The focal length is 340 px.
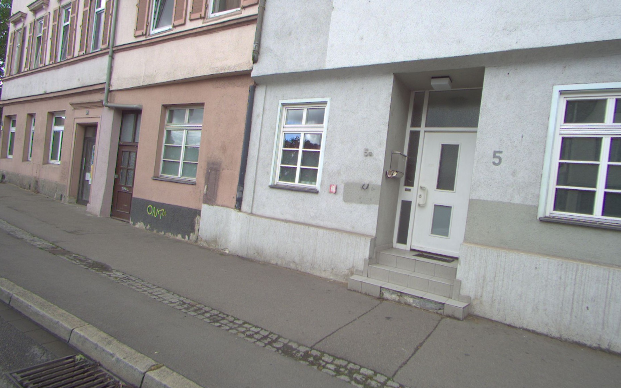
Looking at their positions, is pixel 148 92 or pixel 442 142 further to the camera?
pixel 148 92

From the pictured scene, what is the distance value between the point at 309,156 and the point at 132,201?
5.42m

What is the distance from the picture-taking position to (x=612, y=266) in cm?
391

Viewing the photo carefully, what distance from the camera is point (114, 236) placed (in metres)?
7.78

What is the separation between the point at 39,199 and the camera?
38.5ft

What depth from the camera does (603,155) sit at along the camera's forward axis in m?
4.11

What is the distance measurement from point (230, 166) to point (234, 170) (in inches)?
5.7

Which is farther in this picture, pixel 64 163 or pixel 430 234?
pixel 64 163

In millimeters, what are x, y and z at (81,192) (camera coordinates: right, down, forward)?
(-7457, -34, 11458)

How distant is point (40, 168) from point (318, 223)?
40.1ft

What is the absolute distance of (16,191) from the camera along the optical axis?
13.0 meters

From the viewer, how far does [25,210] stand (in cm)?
948

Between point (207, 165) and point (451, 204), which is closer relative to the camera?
point (451, 204)

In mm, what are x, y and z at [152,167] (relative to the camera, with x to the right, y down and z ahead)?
(-4037, -653, 8905)

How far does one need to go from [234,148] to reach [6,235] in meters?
4.44

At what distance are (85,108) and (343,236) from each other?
32.0ft

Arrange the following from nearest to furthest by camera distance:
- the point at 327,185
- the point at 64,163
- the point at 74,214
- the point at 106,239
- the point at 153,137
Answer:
1. the point at 327,185
2. the point at 106,239
3. the point at 153,137
4. the point at 74,214
5. the point at 64,163

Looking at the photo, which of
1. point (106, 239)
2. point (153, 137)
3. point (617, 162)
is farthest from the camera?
point (153, 137)

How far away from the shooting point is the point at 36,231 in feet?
23.7

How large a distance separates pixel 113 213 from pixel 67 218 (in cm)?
118

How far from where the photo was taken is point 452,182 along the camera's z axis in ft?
23.2

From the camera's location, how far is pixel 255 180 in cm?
713

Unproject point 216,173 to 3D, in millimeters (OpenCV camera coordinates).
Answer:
(-2067, -439, 7627)
